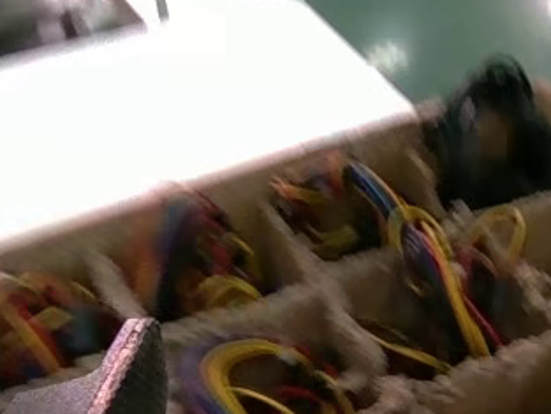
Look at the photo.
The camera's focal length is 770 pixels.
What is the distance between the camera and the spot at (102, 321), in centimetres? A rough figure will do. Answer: 38 cm.
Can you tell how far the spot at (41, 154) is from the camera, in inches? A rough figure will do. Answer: 33 in.
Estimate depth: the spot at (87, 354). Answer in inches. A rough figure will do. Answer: 14 in.
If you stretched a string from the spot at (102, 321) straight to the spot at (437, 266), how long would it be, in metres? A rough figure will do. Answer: 0.16 m.
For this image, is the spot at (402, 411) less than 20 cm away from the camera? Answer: No.
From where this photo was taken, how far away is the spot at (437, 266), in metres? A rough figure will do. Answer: 0.37 m.
